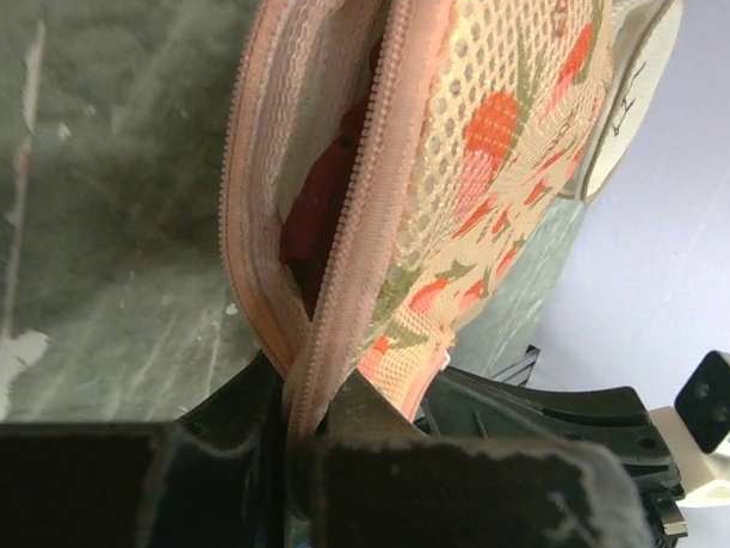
### Verify: the zipper at x=373, y=162 has smaller depth from the camera than the surface at x=63, y=257.
Yes

### Guess how far the surface at x=82, y=226 is from the lens.
Around 0.142 m

### Where along the depth axis is the surface at x=92, y=53, counting from the camera?
Around 0.126 m

